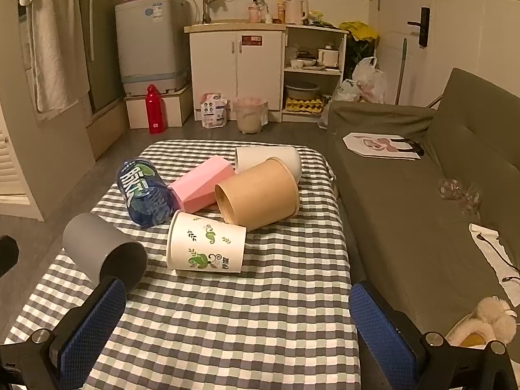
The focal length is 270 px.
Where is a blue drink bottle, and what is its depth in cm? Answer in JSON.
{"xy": [144, 193], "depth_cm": 33.9}
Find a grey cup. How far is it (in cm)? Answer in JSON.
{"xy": [99, 252], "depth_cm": 24.9}
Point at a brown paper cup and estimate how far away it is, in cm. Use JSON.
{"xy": [258, 193], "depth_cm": 32.9}
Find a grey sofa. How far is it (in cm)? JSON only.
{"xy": [457, 206], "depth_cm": 71.1}
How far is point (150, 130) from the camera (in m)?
1.975
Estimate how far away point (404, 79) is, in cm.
141.6
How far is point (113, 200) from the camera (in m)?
0.433
